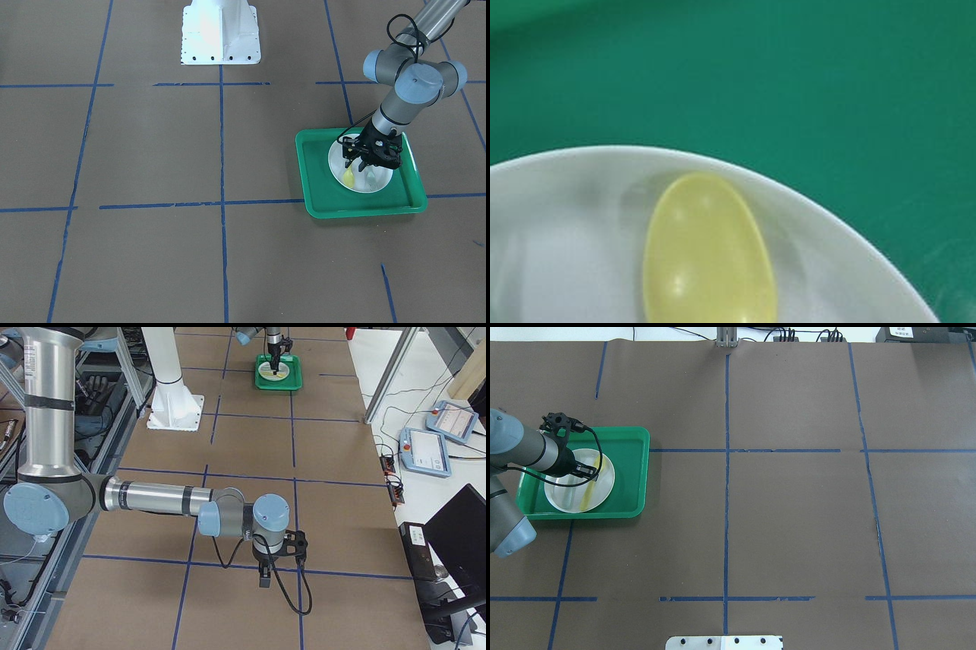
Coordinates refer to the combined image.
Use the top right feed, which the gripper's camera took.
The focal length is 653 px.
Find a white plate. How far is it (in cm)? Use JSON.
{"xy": [854, 305], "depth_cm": 16.9}
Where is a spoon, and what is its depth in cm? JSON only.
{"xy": [711, 294], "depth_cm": 16.1}
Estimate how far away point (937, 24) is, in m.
0.189
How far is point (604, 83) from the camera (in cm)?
18.2
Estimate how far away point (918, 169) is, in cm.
18.2
